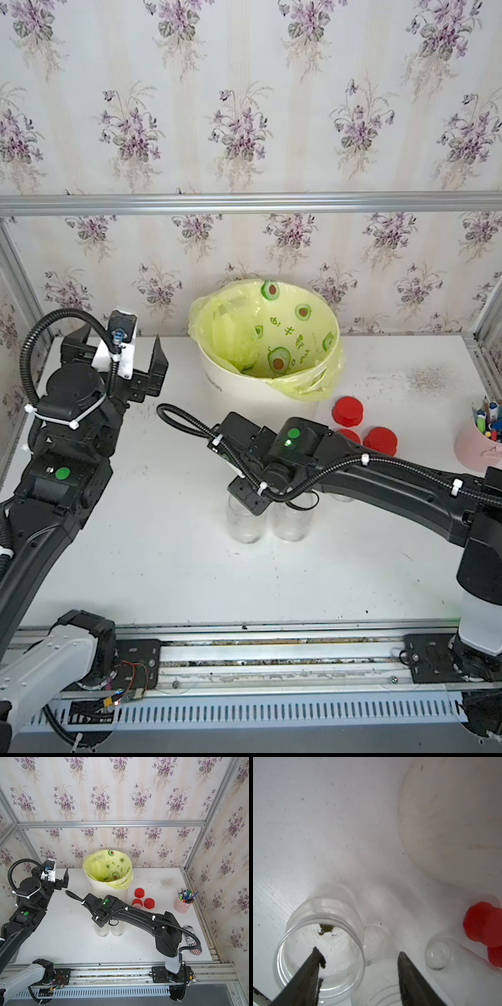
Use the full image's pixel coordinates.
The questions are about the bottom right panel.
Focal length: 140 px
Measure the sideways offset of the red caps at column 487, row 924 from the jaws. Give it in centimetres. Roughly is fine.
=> Right: 21cm.
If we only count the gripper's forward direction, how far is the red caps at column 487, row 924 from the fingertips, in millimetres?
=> 116mm.
